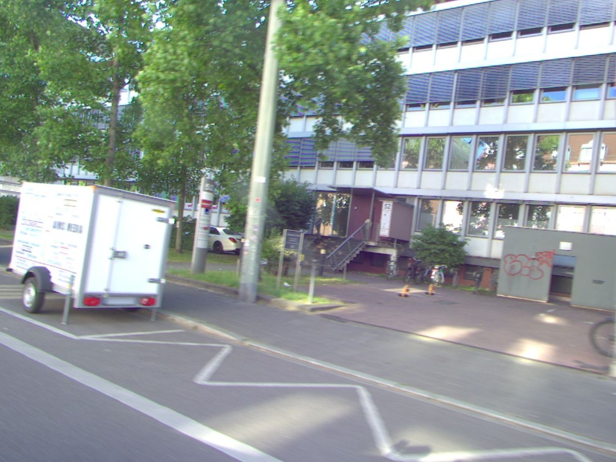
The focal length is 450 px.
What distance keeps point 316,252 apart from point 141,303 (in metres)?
16.2

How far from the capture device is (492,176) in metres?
22.3

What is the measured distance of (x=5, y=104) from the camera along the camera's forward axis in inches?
747

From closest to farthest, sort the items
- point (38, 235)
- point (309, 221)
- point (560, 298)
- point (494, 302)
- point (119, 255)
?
point (119, 255) → point (38, 235) → point (494, 302) → point (560, 298) → point (309, 221)

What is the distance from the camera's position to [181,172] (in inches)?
916

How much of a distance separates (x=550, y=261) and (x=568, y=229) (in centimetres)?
327

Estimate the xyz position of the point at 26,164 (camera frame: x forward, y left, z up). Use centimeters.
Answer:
(2120, 1221, 276)

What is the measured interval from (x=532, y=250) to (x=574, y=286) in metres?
2.18

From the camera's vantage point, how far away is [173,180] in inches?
838

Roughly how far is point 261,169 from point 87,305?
469 centimetres

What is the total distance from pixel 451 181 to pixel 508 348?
17145 millimetres

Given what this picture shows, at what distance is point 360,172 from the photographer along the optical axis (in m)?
27.3

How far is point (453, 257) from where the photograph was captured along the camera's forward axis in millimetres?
21097

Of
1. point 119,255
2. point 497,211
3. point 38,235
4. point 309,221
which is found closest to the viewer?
point 119,255

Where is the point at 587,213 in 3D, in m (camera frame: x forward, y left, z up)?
(19.38, -12.81, 0.81)

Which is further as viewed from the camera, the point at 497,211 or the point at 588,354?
the point at 497,211

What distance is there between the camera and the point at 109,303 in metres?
7.41

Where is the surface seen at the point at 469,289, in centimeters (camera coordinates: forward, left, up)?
(2043, -769, -265)

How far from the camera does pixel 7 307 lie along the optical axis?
8109mm

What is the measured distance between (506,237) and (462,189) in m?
5.07

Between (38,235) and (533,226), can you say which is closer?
(38,235)

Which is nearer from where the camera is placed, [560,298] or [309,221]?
[560,298]

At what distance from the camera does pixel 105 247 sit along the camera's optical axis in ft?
23.9
